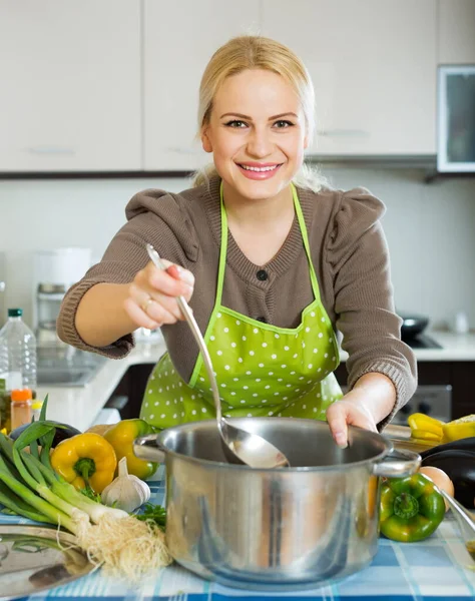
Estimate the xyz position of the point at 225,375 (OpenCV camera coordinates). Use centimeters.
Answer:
(-2, 14, 156)

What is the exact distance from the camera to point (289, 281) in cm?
156

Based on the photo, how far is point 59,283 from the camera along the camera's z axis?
316cm

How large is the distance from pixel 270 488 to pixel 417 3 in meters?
2.58

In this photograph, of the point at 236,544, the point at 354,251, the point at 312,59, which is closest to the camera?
the point at 236,544

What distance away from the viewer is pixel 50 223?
344 cm

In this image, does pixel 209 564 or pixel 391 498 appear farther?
pixel 391 498

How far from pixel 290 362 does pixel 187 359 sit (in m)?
0.19

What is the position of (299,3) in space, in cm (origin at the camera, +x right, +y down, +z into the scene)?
(22, -105, 301)

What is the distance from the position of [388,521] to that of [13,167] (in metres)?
2.39

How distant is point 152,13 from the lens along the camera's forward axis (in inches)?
119

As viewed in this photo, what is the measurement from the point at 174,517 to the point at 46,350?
7.20ft

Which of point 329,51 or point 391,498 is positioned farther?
point 329,51

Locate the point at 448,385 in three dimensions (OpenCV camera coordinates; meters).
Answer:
(0.73, 0.29, 2.94)

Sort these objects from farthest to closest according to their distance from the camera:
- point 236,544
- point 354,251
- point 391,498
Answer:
point 354,251
point 391,498
point 236,544

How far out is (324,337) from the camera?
158 cm

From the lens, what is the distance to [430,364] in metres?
2.93

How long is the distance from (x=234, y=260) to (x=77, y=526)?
66 cm

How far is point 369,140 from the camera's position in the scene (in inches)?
120

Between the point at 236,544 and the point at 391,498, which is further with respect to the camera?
the point at 391,498

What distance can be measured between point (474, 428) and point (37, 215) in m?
2.47

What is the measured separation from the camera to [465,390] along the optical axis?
116 inches

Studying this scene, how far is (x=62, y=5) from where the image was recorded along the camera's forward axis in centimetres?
302
